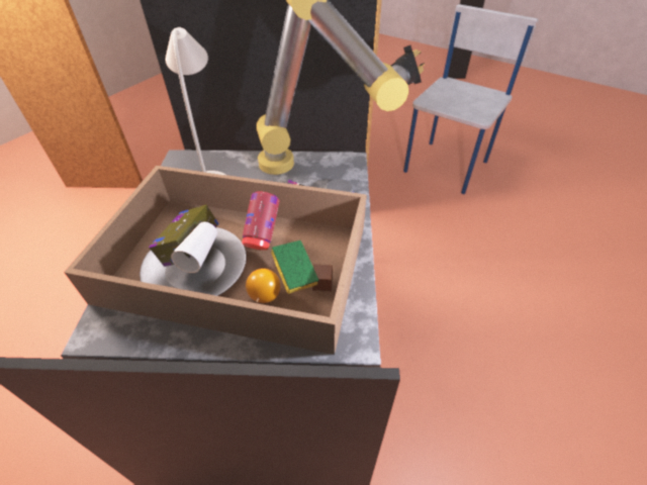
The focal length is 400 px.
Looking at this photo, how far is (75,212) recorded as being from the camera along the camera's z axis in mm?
2310

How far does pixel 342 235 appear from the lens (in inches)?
43.62

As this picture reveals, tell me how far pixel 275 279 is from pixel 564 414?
1293 millimetres

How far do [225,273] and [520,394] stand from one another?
1.253 metres

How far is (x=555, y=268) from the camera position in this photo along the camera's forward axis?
6.550 ft

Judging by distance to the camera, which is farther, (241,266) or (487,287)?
(487,287)

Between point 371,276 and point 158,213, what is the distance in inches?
25.18

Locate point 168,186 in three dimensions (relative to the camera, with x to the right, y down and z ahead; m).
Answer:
(-0.451, -0.163, 1.174)

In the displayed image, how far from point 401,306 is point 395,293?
0.251ft

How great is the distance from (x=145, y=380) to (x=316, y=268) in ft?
1.432

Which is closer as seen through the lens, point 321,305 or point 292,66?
point 321,305

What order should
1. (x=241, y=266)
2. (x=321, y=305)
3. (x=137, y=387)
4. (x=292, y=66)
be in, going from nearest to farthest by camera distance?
(x=137, y=387) < (x=321, y=305) < (x=241, y=266) < (x=292, y=66)

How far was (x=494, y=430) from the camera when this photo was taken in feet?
4.819

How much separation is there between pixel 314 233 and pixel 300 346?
348 mm

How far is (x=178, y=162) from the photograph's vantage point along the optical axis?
135.9 cm

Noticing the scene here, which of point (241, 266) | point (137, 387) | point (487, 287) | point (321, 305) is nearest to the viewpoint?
point (137, 387)

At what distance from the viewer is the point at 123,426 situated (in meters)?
0.865

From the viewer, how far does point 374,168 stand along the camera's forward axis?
8.469ft

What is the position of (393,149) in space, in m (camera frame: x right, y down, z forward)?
(0.475, -0.632, 2.730)

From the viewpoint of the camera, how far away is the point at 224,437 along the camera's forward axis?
890 millimetres

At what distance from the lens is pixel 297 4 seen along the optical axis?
979mm

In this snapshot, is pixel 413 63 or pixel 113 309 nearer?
pixel 113 309

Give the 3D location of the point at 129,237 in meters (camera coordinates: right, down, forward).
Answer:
(-0.507, -0.012, 1.058)
